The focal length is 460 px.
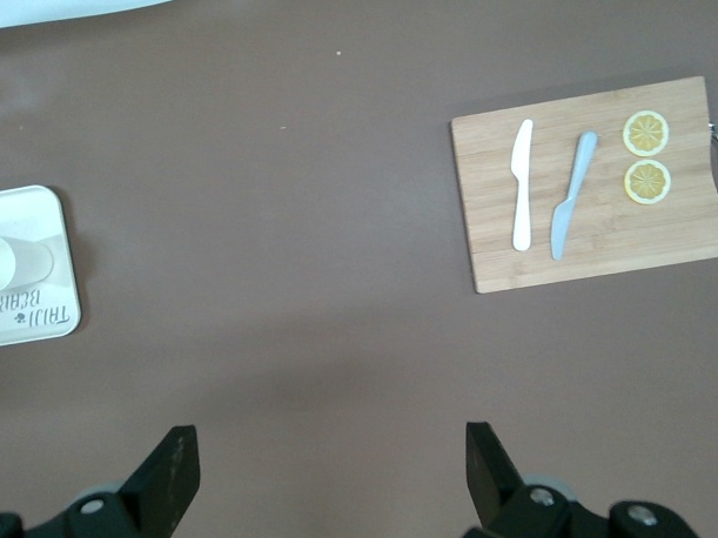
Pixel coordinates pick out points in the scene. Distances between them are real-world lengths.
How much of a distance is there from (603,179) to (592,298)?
16.1 centimetres

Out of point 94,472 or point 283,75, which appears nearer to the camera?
point 283,75

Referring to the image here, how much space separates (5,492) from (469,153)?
84.1 cm

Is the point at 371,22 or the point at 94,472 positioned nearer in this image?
the point at 371,22

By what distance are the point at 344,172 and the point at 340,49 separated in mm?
168

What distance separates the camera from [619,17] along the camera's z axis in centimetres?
59.6

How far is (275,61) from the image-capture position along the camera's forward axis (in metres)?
0.63

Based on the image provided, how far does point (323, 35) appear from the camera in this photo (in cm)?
62.3

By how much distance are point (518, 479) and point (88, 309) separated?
0.70 metres

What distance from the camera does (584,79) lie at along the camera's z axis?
0.60 m

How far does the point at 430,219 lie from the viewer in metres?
0.63

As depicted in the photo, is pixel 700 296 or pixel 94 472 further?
pixel 94 472

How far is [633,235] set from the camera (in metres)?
0.59

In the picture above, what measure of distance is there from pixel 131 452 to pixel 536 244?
0.65 metres

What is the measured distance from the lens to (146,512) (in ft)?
0.38

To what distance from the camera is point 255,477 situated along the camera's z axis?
65.9 cm

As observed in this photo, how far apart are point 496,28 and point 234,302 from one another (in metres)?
0.52

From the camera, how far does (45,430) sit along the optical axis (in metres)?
0.68

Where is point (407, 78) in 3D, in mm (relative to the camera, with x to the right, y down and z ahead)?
(66, -261, 619)

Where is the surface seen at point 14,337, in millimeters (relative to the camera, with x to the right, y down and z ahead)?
(-508, 102, 668)

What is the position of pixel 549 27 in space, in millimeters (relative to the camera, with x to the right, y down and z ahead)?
(256, -325, 603)
